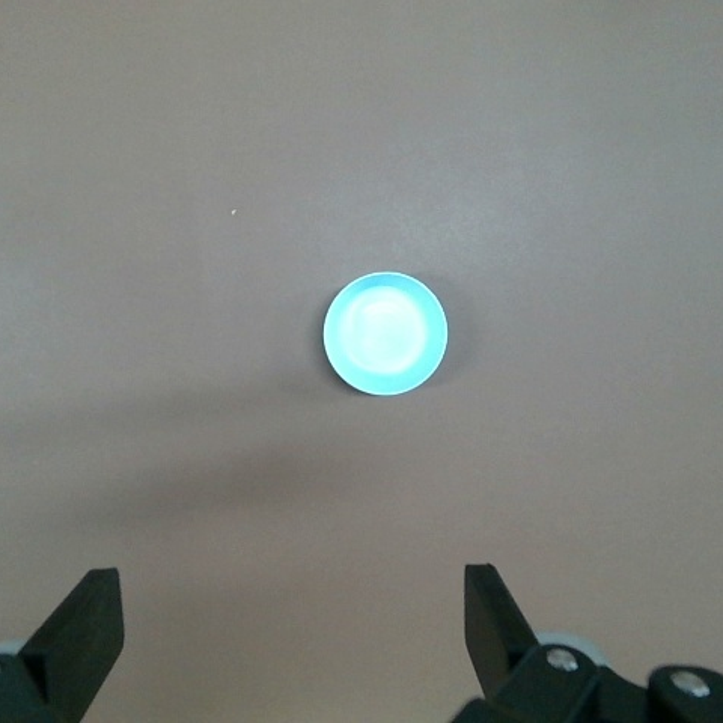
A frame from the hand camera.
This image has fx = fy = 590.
the blue bowl near 386,336 lateral offset from jaws: right: 0.07 metres
viewer distance to the blue bowl near 386,336: 0.59 metres
Own-frame vertical gripper shift toward the blue bowl near 386,336: up
